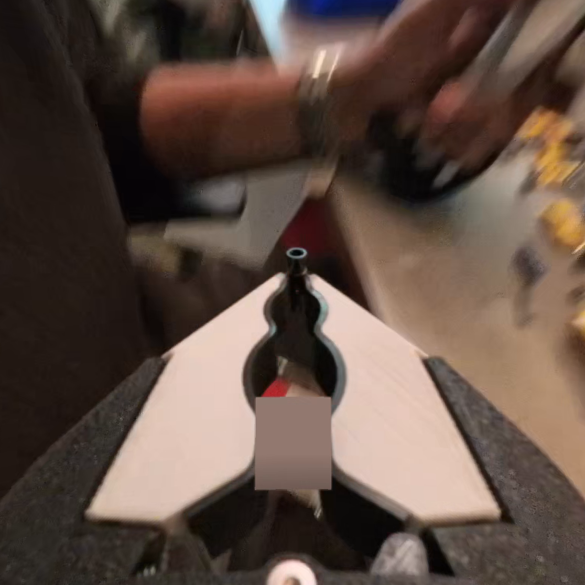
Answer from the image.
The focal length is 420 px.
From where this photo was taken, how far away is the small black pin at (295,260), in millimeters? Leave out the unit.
131
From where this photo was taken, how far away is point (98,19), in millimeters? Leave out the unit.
951
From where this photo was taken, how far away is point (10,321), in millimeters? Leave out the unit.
148
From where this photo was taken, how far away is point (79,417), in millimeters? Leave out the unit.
162
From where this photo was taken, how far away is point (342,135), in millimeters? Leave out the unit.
288
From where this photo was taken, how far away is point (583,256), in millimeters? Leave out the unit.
219
